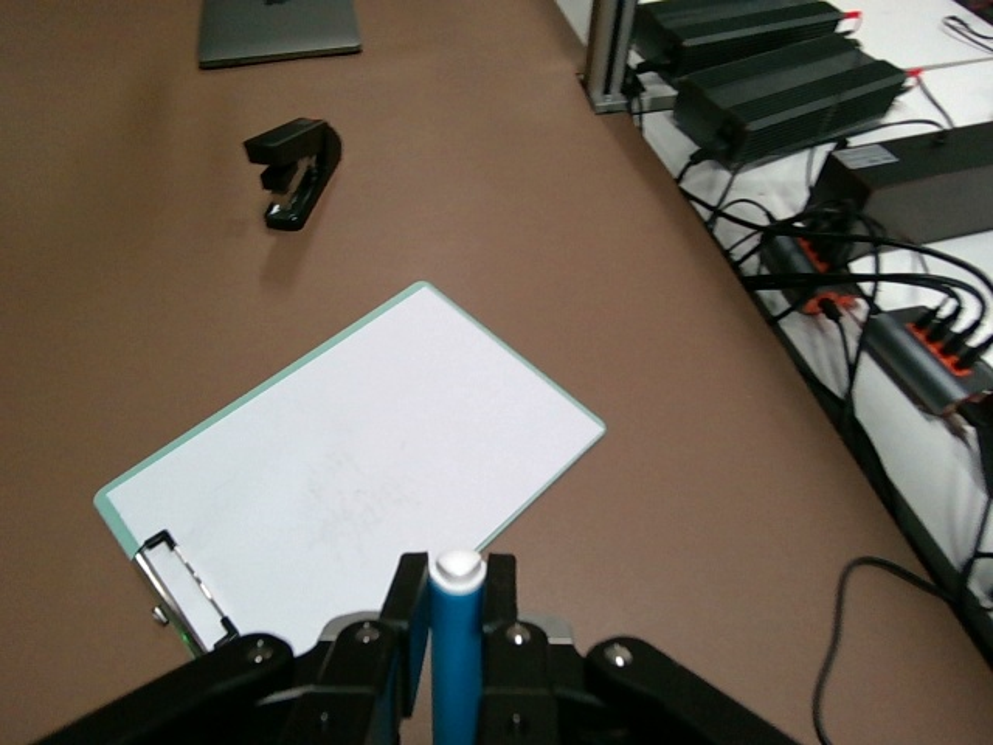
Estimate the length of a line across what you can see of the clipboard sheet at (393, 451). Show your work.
Actual size ≈ 28.1 cm
Edges: (200, 578), (527, 364)
Size in the image = sqrt((527 - 200)^2 + (578 - 364)^2) = 391 px
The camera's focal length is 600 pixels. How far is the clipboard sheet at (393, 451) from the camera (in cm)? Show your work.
Depth = focal length * actual size / size in the image = 600 * 28.1 / 391 = 43.1 cm
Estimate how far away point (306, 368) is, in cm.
49.1
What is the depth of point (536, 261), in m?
0.571
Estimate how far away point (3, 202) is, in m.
0.609
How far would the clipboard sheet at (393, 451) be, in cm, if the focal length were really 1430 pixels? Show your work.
Depth = focal length * actual size / size in the image = 1430 * 28.1 / 391 = 102.8 cm
